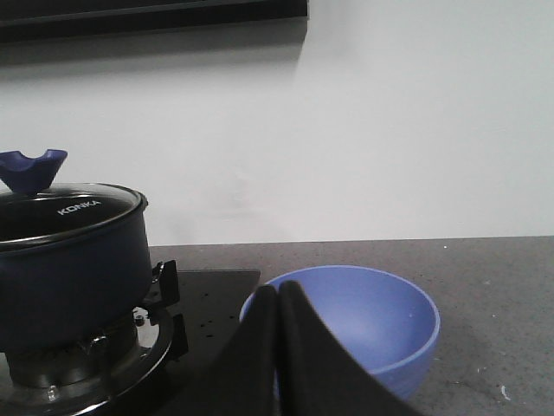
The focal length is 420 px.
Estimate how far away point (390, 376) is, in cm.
26.0
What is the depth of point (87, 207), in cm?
34.9
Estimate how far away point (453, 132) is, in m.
0.591
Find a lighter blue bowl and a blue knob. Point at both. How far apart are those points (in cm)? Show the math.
Lighter blue bowl: at (363, 316), depth ≈ 37.9 cm
Blue knob: at (30, 169), depth ≈ 35.3 cm
Offset in the image plane ≈ 30.9 cm
Depth offset = 37.9 − 35.3 = 2.6 cm
Straight-line distance = √(offset in the image plane² + depth offset²) = √(30.9² + 2.6²) = 31.0 cm
